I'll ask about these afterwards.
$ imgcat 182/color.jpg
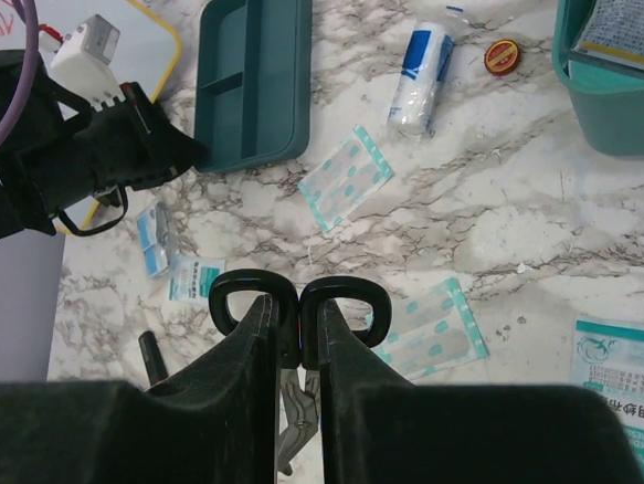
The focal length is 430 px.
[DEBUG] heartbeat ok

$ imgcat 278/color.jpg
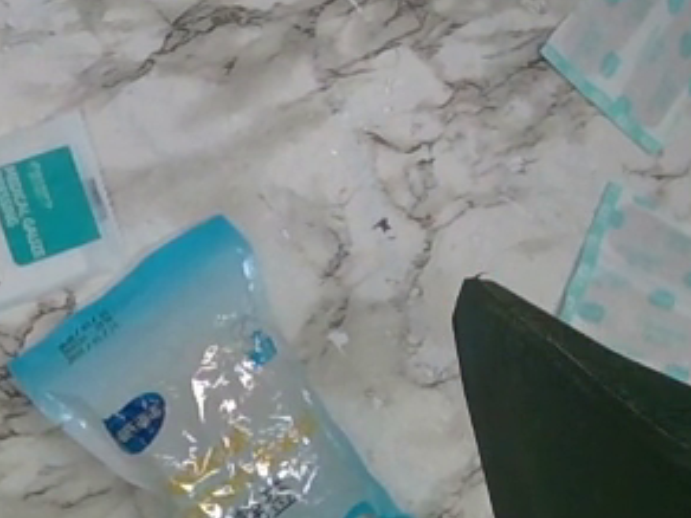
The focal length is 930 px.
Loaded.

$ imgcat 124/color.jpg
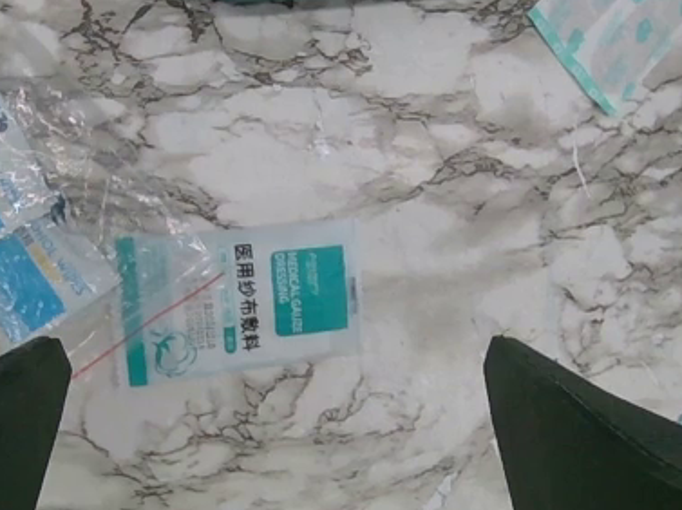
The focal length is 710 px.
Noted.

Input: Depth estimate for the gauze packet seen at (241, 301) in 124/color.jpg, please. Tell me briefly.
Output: It's about 28.9 cm away.
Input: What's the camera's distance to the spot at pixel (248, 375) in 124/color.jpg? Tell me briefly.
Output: Roughly 29.4 cm from the viewpoint.
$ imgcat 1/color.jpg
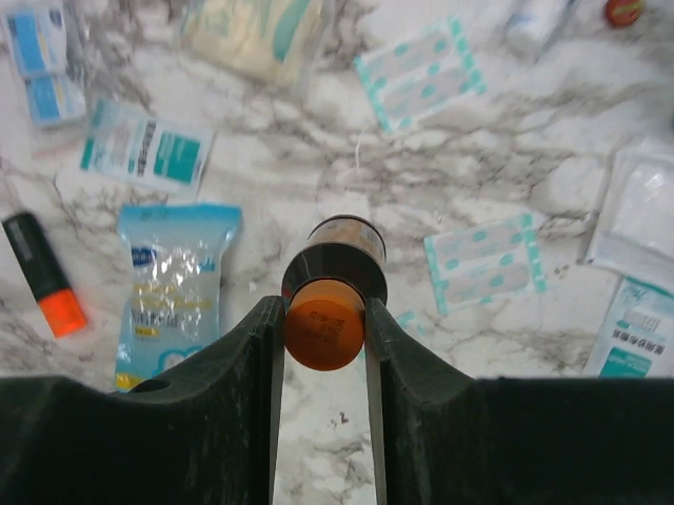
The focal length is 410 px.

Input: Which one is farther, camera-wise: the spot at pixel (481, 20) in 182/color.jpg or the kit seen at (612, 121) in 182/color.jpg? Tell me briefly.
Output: The spot at pixel (481, 20) in 182/color.jpg sits farther back.
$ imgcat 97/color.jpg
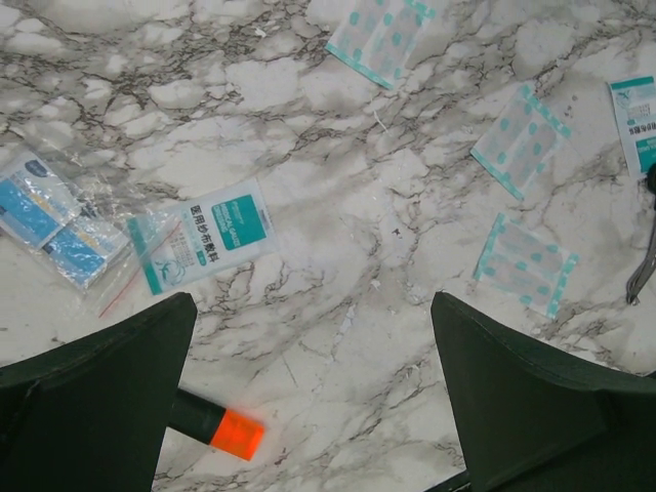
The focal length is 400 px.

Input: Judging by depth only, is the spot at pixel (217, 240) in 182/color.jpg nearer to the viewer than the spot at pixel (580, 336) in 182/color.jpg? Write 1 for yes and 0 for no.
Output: 0
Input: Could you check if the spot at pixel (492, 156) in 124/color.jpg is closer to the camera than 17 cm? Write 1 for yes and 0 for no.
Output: 0
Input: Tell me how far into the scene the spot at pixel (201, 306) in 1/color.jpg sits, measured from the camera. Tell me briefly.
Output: Looks like 31.6 cm.
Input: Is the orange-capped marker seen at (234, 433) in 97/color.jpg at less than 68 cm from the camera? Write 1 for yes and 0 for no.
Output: 1
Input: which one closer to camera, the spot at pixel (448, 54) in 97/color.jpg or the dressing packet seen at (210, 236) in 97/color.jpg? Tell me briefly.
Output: The dressing packet seen at (210, 236) in 97/color.jpg, by the look of it.
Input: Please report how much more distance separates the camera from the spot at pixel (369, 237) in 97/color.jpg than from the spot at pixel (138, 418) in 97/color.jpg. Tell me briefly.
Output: Roughly 22.6 cm farther from the camera.
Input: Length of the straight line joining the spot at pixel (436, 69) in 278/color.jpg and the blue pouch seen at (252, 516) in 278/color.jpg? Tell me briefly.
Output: approx 18.5 cm
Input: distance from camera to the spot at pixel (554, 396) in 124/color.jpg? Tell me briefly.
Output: About 11.2 cm.
